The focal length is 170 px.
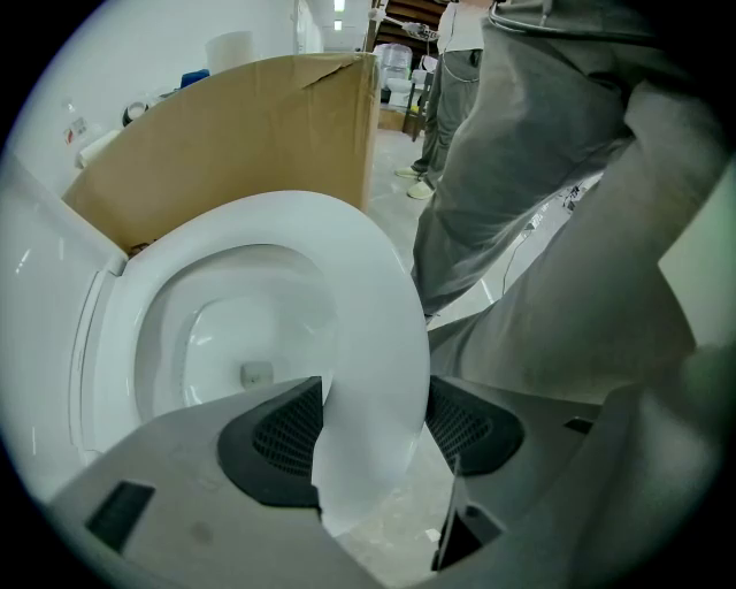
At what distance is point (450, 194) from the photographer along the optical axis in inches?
8.94

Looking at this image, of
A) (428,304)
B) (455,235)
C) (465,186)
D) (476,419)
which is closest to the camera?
(476,419)

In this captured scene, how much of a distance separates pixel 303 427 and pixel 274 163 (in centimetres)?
25.8

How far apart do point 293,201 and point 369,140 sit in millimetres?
159

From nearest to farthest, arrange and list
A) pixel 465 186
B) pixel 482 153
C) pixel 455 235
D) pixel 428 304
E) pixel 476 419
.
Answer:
pixel 476 419 → pixel 482 153 → pixel 465 186 → pixel 455 235 → pixel 428 304

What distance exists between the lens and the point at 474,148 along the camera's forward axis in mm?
161

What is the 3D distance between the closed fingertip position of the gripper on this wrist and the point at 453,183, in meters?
0.262

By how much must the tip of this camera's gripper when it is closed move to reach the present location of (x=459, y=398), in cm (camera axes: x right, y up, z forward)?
(2.9, 1.0, -4.9)

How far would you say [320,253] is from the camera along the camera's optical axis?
3.92 inches

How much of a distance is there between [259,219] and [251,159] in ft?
0.469

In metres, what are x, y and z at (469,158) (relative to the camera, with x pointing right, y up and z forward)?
(0.128, 0.175, 0.173)

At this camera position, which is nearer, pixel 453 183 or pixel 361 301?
pixel 361 301

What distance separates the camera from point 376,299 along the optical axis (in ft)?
0.303

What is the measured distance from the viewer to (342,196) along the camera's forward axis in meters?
0.227

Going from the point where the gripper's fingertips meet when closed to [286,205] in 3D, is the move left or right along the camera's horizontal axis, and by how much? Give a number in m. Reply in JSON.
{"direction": "left", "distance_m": 0.062}

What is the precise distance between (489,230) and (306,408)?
0.289 metres

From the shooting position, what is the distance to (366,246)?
3.85 inches

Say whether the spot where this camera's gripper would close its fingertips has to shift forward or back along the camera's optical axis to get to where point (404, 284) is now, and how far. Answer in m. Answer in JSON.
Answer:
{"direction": "back", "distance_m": 0.019}

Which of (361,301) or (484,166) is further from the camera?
(484,166)

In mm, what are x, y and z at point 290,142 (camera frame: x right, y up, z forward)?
(-92, 173, 150)

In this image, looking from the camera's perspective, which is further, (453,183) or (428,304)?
(428,304)

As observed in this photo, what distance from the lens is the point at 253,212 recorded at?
3.91 inches

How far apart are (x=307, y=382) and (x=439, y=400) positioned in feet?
0.210

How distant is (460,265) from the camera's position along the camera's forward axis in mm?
281

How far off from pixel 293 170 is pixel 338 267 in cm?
18.0

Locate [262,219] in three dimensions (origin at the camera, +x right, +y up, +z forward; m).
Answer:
(-0.072, 0.049, 0.100)

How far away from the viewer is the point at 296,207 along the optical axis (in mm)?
99
